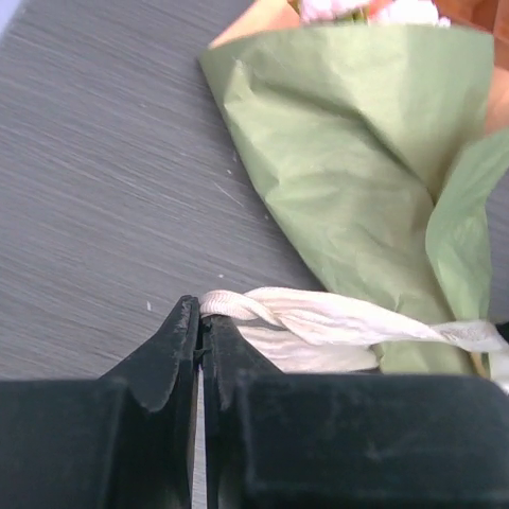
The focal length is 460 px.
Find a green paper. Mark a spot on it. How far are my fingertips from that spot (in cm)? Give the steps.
Where the fingertips would meet: at (197, 312), depth ≈ 14.9 cm
Green paper: at (350, 101), depth ≈ 38.0 cm
Ahead = object depth − fingertip depth = 38.0 − 14.9 = 23.1 cm
Right of the fingertips ≈ 12.3 cm
Down from the fingertips ≈ -14.8 cm
Distance = √(ahead² + right² + down²) = √(23.1² + 12.3² + (-14.8)²) = 30.1 cm
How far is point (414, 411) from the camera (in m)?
0.032
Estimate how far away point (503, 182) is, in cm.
49.4
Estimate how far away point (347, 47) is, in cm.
37.1
